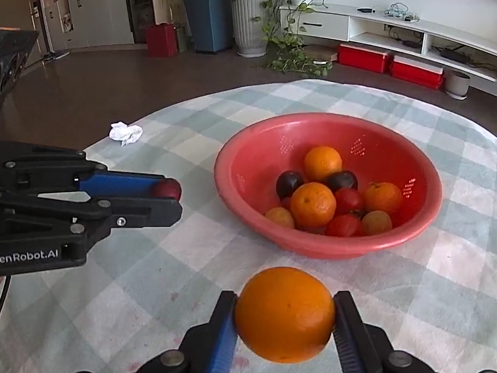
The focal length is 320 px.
(1) If a sensor reports each object's distance from the lens in meters, which reading would be higher, the orange at pixel (284, 314) or the white tissue at pixel (124, 133)?
Solution: the white tissue
(2) If the arm picks up objects in order from the left of the image to the right, which does it grab first, the white tissue at pixel (124, 133) or the orange at pixel (284, 314)?
Solution: the white tissue
(3) A robot must reject the incorrect claim about distance to the camera. Which does it reject: the white tissue at pixel (124, 133) is nearer or the orange at pixel (284, 314) is nearer?
Solution: the white tissue is nearer
(4) Looking from the camera, where would a wedge on the white tissue at pixel (124, 133) stop it from drifting sideways into the orange at pixel (284, 314), right or left?
Solution: right
